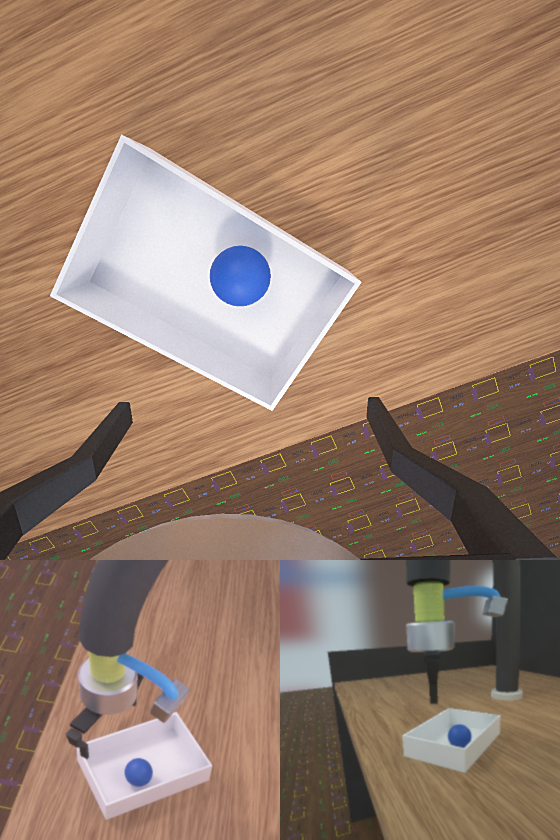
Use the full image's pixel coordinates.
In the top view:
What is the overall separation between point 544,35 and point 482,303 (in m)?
0.188

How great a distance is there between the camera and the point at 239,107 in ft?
0.660

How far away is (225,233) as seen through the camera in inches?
8.61

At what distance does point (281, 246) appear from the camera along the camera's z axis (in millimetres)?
221

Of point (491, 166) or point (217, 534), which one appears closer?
point (217, 534)

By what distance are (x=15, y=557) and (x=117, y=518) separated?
1.704ft

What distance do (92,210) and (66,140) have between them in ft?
0.231

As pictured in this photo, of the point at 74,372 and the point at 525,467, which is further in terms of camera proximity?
the point at 525,467

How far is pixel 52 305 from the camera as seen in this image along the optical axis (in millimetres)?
234

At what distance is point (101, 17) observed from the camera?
18.8cm

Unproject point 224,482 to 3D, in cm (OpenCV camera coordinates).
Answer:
(-22.6, 82.3, 117.8)

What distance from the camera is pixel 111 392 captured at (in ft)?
0.831

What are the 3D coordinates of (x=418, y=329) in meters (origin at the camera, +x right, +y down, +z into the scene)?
(0.116, 0.041, 0.242)

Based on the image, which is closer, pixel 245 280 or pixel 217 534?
pixel 217 534

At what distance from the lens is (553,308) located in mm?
239

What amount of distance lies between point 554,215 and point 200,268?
274 millimetres

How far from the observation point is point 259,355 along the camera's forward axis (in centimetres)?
24.3
